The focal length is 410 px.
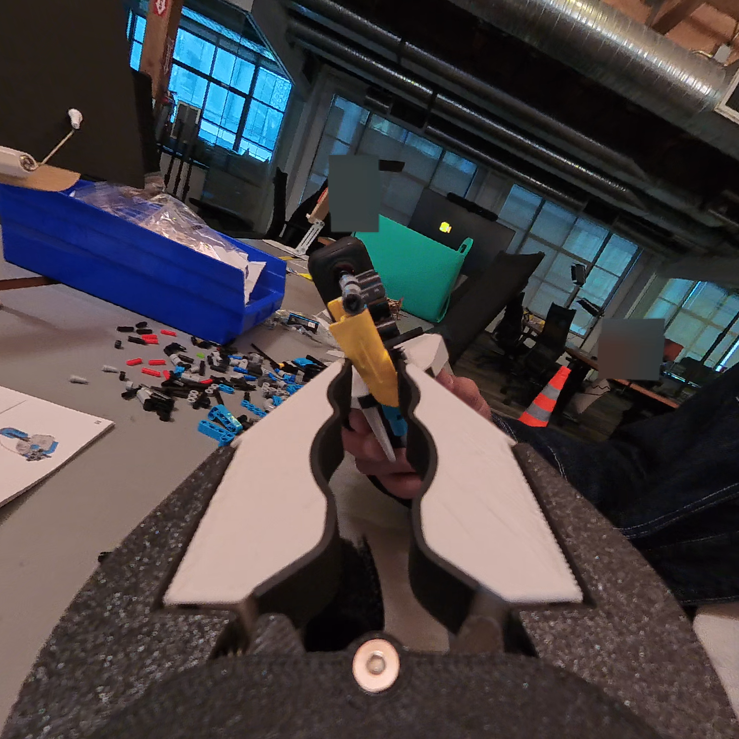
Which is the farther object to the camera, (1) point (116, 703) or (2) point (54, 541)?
(2) point (54, 541)

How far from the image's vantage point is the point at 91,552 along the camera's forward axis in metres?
0.207

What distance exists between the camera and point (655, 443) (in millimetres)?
387

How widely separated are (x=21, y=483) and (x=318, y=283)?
215 mm

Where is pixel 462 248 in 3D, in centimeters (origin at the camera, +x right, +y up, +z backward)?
(35.5, 44.2, -155.9)

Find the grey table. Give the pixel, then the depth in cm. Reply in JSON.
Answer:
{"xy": [55, 521], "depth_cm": 21.7}

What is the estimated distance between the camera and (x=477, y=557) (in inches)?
2.61

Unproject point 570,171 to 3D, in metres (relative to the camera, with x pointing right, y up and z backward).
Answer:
(2.445, 2.349, -5.051)

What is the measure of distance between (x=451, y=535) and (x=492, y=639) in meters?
0.018

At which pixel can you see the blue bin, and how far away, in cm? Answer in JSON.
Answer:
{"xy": [134, 254], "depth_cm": 48.5}

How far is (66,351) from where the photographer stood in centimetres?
37.4

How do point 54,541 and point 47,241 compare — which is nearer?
point 54,541

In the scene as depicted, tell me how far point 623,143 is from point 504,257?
171.89 inches

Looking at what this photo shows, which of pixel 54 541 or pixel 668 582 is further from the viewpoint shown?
pixel 668 582

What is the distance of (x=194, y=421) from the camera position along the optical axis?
35.2cm

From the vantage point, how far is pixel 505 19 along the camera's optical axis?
3154mm

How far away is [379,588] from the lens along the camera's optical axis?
23.3 centimetres

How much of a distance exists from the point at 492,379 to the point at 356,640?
4.445 meters

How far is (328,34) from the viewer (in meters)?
5.158
